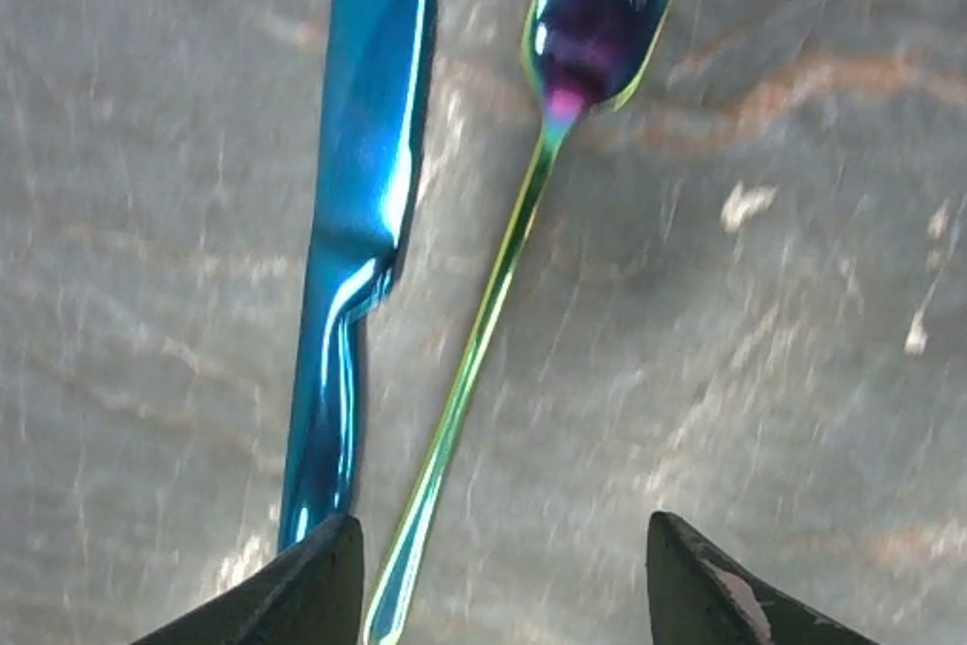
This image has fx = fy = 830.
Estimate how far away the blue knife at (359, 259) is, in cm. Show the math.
Actual span ≈ 2.0 cm
Edges: (310, 255), (401, 264)
Span in pixels = √((401 - 310)² + (264 - 255)²) = 91 px
Distance = focal length × actual span / span in pixels = 830 × 2.0 / 91 = 18.2 cm
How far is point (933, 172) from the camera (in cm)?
15.9
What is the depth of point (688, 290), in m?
0.176
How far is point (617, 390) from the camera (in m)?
0.190
